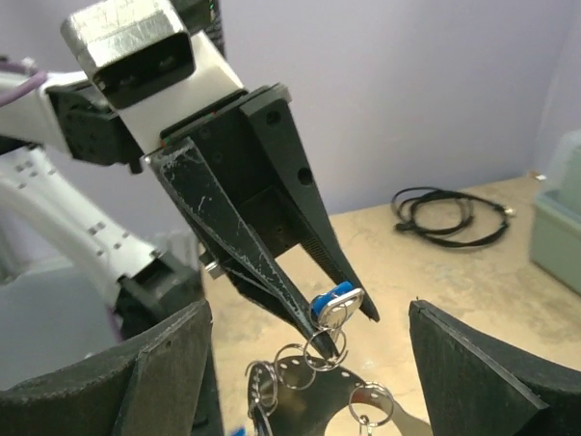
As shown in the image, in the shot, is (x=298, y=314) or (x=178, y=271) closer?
(x=298, y=314)

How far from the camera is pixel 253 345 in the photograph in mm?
546

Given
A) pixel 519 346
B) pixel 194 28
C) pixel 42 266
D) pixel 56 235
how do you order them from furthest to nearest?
pixel 42 266 > pixel 519 346 > pixel 56 235 > pixel 194 28

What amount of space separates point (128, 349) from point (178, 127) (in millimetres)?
133

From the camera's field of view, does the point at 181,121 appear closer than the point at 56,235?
Yes

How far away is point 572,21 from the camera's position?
0.75 m

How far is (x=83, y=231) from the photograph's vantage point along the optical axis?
445 millimetres

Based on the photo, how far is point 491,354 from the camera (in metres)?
0.09

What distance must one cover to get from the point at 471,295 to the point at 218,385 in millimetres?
369

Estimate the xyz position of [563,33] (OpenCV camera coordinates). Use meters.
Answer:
(0.521, -0.353, 0.764)

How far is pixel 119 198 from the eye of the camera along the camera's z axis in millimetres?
713

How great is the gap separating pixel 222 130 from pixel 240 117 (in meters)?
0.01

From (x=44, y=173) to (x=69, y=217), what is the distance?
0.204 ft

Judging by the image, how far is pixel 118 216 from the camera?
2.391ft

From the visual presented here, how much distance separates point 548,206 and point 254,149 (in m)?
0.52

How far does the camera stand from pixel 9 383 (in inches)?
20.58

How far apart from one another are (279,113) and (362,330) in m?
0.42

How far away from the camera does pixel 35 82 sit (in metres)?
0.34

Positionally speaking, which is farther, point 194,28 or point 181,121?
point 181,121

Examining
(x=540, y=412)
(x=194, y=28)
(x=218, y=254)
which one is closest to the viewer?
(x=540, y=412)

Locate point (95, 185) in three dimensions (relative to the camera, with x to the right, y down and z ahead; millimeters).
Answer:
(-313, -52, 693)

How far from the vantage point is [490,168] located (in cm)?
87.5

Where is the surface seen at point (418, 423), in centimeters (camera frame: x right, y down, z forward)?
(13.7, 21.9, 43.5)
